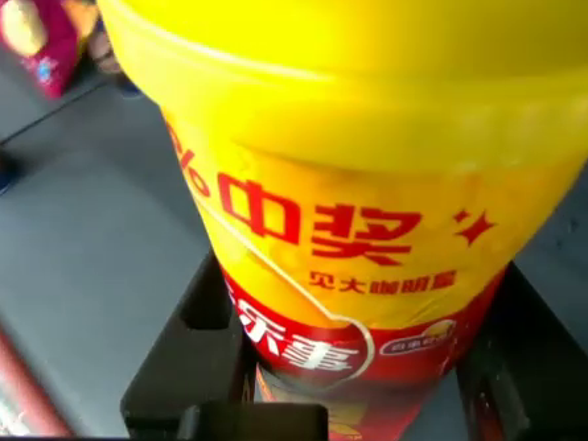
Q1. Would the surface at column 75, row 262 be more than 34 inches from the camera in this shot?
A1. No

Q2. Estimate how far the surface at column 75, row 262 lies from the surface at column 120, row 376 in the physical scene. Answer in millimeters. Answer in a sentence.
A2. As the crow flies, the surface at column 120, row 376 to the surface at column 75, row 262 is 106 millimeters.

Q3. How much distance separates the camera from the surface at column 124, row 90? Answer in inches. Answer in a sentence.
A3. The surface at column 124, row 90 appears at a camera distance of 17.7 inches.

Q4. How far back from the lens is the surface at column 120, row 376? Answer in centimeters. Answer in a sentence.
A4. From the lens, the surface at column 120, row 376 is about 28.3 centimeters away.

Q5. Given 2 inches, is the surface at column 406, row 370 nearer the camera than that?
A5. No

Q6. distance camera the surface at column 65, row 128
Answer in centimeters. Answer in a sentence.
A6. Looking through the camera, the surface at column 65, row 128 is about 43.6 centimeters away.

